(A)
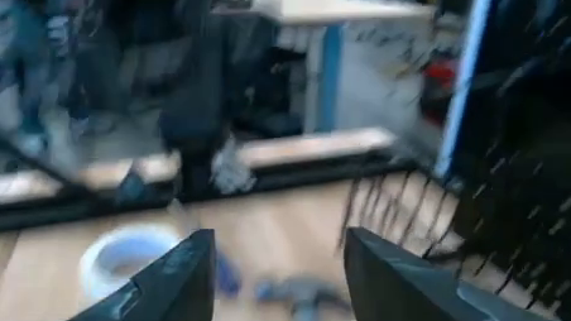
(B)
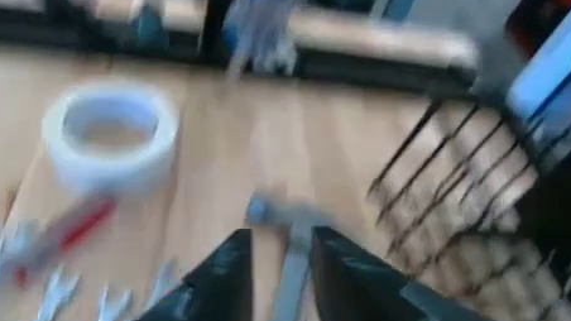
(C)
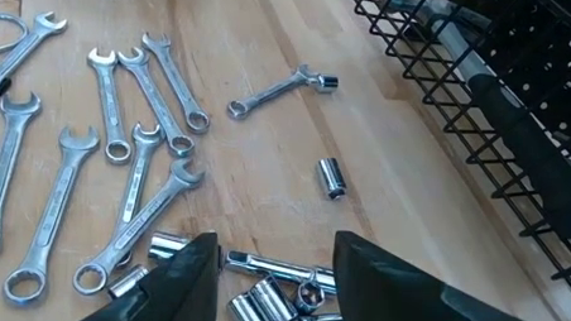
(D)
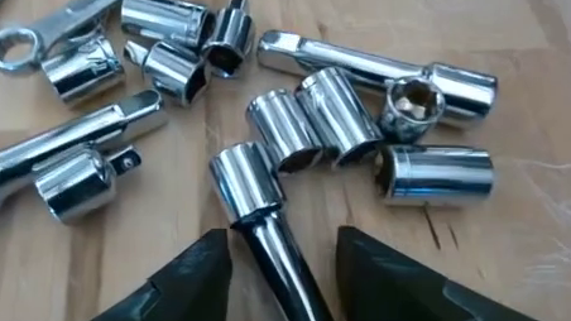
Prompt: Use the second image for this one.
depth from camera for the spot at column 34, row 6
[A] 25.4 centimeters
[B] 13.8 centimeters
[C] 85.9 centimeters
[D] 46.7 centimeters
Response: D

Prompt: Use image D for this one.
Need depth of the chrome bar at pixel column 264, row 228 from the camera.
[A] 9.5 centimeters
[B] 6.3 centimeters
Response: A

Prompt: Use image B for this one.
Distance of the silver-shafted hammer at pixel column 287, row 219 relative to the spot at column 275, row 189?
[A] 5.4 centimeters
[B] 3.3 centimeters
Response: A

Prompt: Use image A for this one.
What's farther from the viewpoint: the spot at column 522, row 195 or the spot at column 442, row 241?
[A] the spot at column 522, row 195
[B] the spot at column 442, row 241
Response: B

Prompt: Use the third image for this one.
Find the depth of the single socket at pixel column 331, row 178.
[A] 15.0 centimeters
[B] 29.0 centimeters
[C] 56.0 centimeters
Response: B

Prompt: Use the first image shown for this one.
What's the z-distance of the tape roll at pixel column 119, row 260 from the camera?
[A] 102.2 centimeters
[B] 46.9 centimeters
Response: B

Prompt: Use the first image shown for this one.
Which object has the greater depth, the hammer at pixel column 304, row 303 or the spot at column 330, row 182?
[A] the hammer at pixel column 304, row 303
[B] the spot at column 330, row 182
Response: B

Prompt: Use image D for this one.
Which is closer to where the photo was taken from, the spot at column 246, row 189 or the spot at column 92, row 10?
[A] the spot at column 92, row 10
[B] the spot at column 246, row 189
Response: B

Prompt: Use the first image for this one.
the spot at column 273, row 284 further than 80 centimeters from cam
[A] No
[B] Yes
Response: A

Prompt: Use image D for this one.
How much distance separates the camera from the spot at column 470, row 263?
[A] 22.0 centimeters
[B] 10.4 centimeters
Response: B

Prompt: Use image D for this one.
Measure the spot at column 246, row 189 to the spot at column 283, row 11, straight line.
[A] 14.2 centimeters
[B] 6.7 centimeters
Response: B

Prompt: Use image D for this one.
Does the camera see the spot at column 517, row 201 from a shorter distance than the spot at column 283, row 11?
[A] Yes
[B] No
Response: A

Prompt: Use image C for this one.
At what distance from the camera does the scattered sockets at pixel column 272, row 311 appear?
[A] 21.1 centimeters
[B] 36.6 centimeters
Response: A

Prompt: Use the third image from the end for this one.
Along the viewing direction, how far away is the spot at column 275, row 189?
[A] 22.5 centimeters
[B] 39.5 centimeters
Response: B

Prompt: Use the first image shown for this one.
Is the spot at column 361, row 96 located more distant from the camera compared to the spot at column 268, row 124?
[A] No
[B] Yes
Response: B

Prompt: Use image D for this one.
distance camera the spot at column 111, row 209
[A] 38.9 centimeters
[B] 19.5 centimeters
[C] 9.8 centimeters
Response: C

